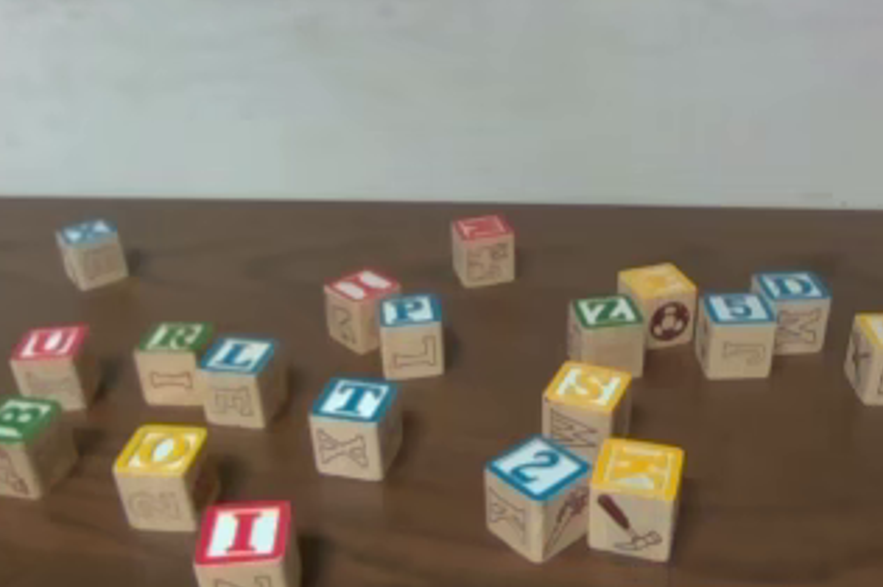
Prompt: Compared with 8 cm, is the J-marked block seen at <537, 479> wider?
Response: no

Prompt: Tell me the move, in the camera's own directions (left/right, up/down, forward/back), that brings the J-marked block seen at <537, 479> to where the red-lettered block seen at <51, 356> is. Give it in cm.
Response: left by 21.3, then up by 4.3, then forward by 9.2

